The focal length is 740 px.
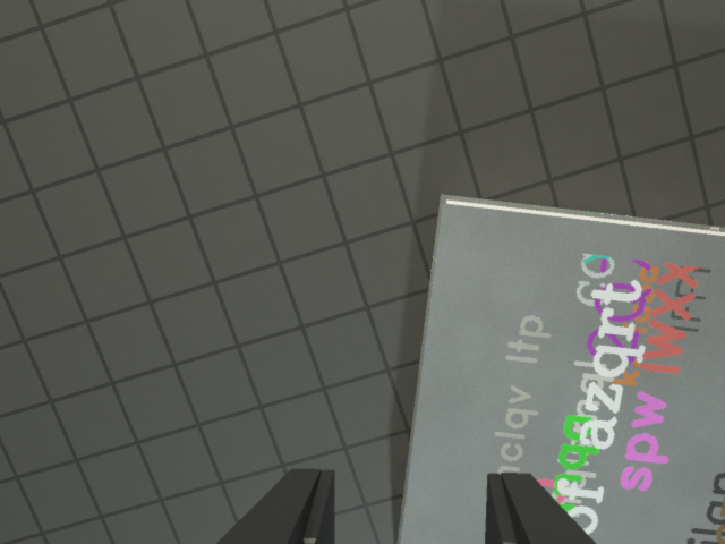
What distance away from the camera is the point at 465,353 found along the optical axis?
0.220 metres

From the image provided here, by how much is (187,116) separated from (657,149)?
0.479 ft

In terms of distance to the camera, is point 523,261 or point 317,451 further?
point 317,451

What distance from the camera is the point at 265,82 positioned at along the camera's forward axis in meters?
0.230

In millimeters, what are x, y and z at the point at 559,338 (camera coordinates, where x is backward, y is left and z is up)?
(-217, -58, -20)

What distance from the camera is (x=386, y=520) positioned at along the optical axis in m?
0.259

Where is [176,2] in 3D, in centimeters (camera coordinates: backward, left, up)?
(-22.7, 5.6, 8.1)

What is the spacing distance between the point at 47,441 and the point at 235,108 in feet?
0.432

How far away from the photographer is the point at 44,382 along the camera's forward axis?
257mm

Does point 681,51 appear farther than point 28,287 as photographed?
No

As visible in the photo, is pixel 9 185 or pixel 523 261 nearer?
pixel 523 261

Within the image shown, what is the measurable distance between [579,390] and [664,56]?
4.10 inches

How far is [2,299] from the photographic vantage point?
0.825ft

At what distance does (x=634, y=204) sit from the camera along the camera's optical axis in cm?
22.9

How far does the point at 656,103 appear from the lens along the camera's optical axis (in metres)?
0.222

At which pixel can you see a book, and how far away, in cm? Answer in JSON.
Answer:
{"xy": [651, 379], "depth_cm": 21.7}

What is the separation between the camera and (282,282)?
0.798 ft

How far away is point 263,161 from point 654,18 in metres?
0.126
